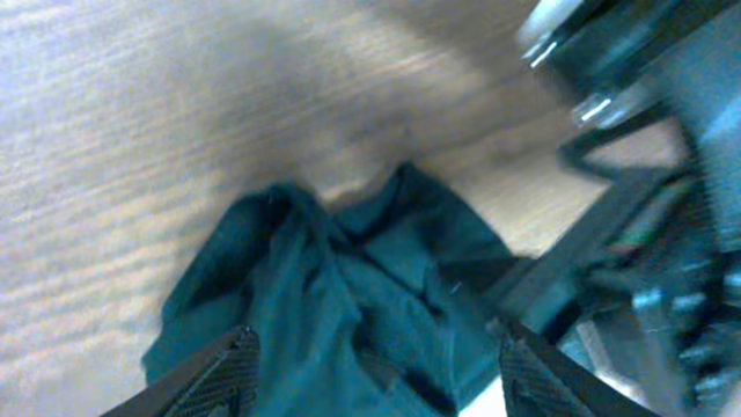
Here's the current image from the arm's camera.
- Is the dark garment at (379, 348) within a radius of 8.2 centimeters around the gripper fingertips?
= No.
